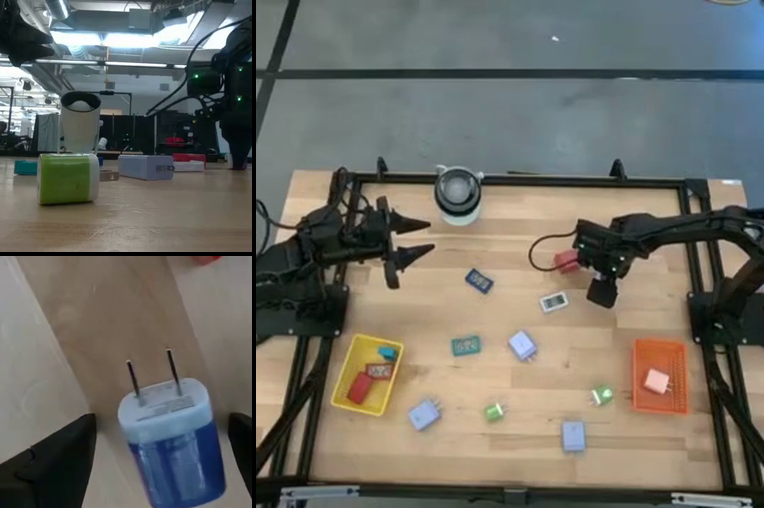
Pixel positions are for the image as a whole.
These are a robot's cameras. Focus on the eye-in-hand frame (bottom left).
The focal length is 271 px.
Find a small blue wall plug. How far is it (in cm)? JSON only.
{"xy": [173, 443], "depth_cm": 8.2}
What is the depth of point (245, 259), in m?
0.091
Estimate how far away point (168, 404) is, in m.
0.088
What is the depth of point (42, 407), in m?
0.107
